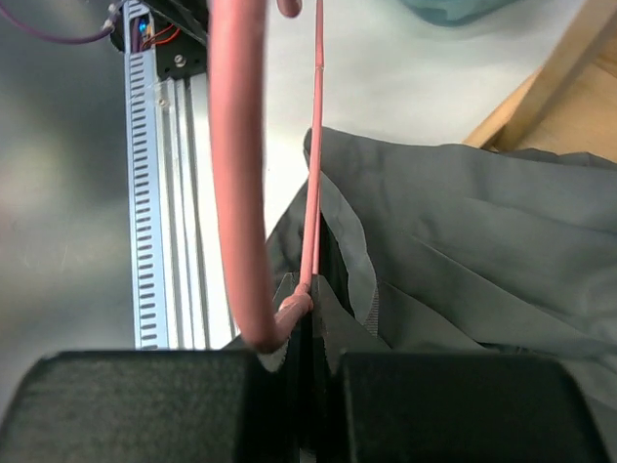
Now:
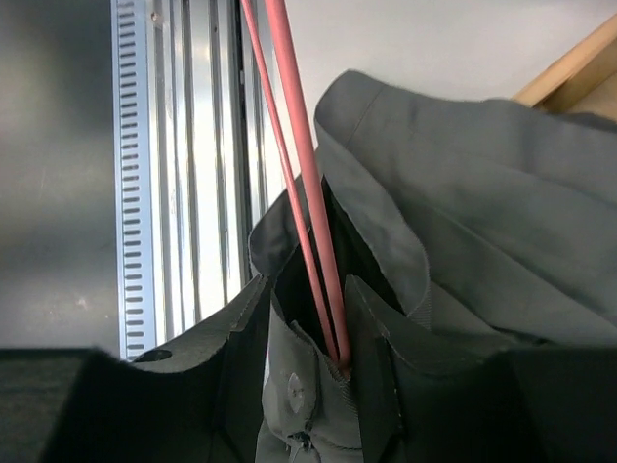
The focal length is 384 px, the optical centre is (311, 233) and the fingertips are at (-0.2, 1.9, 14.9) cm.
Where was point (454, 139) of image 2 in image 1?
[417, 177]
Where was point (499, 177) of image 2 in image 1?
[459, 206]
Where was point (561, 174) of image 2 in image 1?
[512, 200]
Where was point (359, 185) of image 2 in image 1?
[342, 214]
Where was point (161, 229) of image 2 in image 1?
[173, 280]
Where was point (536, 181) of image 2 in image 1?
[491, 207]
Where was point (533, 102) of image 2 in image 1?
[480, 144]
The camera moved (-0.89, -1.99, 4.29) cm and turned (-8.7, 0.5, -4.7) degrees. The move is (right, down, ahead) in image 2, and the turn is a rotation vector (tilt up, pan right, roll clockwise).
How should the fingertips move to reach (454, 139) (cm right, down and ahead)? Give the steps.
Same point in image 1: (417, 177)
Lens distortion: small
Without the rotation = (417, 177) rotated by (8.7, -0.5, 4.7) degrees = (424, 125)
Parallax in x = 424 - 454 = -30 px
Pixels from centre = 424 - 311 = 113 px
Depth = (focal length × move right - pixels from centre × move ahead) / parallax = (384 × (-0.89) - 113 × 4.29) / (-30) = (-341.76 - 484.77) / (-30) = -826.53 / (-30) = 27.6 cm
Right of the camera = (x - centre x) × depth / focal length = (454 - 311) × 27.6 / 384 = 10.3 cm
Down from the camera = (y - centre y) × depth / focal length = (139 - 233) × 27.6 / 384 = -6.8 cm
From the fingertips = (right, down, depth) - fingertips = (10.3, -6.8, 27.6) - (-0.2, 1.9, 14.9) = (10.5, -8.7, 12.7) cm
If I closed now, would that point be between the fingertips? no
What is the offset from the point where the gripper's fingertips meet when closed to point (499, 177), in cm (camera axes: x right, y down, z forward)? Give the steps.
Same point in image 1: (459, 206)
Lens distortion: small
Without the rotation = (459, 206) rotated by (8.7, -0.5, 4.7) degrees = (462, 159)
Parallax in x = 462 - 499 = -37 px
Pixels from centre = 462 - 311 = 151 px
Depth = (focal length × move right - pixels from centre × move ahead) / parallax = (384 × (-0.89) - 151 × 4.29) / (-37) = (-341.76 - 647.79) / (-37) = -989.55 / (-37) = 26.7 cm
Right of the camera = (x - centre x) × depth / focal length = (499 - 311) × 26.7 / 384 = 13.1 cm
Down from the camera = (y - centre y) × depth / focal length = (177 - 233) × 26.7 / 384 = -3.9 cm
From the fingertips = (right, down, depth) - fingertips = (13.1, -3.9, 26.7) - (-0.2, 1.9, 14.9) = (13.3, -5.8, 11.8) cm
If I closed now, would that point be between the fingertips? no
